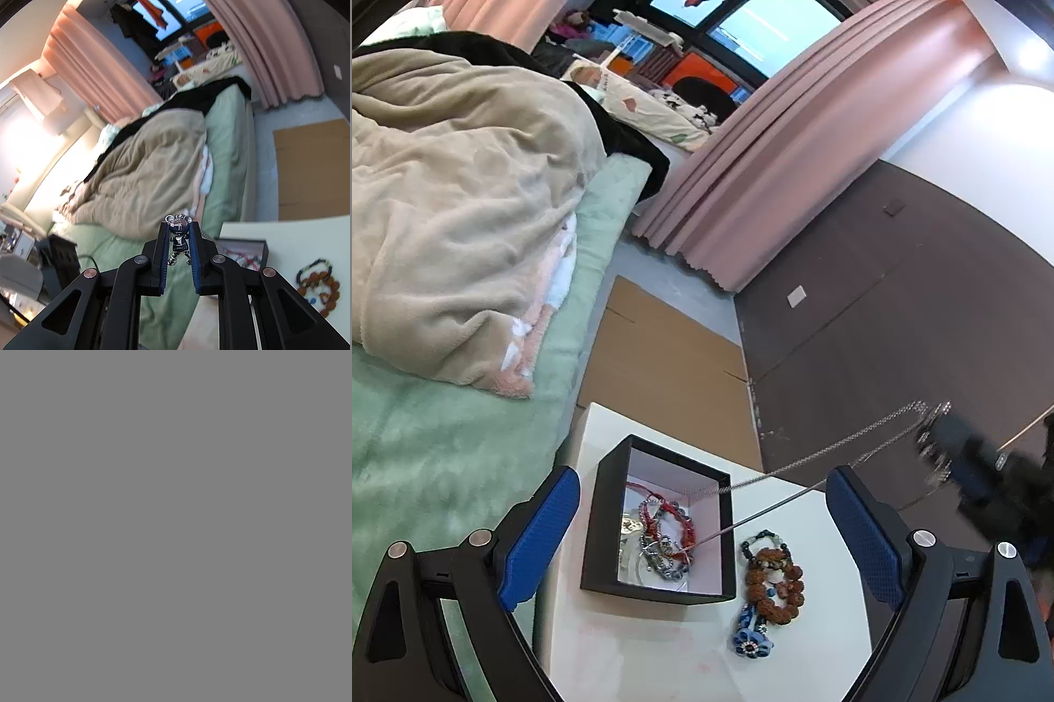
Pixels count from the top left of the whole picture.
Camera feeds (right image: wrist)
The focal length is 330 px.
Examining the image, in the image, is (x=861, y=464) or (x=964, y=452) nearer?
(x=964, y=452)

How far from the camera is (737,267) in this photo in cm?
168.7

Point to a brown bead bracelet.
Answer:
(774, 583)

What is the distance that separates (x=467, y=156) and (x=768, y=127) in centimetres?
132.5

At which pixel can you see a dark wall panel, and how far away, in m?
(914, 324), 0.881 m

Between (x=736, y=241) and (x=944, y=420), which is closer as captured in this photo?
(x=944, y=420)

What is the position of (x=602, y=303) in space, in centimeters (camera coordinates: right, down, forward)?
(-35.5, -17.0, 113.4)

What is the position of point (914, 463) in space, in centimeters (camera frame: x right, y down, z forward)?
(54.5, 27.8, 69.3)

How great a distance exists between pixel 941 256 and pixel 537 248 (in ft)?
3.77

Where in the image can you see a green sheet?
(374, 459)

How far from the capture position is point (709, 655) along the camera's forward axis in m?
0.20

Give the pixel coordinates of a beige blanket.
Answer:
[418,216]

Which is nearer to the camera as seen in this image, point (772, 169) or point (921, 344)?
point (921, 344)

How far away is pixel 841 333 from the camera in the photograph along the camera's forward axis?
1130mm

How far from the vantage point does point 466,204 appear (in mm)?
249

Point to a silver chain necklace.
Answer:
[808, 456]

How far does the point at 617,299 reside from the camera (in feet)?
3.95

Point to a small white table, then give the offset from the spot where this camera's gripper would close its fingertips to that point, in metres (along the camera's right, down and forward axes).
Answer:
(645,643), offset (-0.044, 0.178, 0.051)

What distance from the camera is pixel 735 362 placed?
4.795 ft

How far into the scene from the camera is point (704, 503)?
0.930ft

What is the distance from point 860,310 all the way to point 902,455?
56.2 centimetres

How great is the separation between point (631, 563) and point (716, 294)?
1.66 m

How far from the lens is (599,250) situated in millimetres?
515
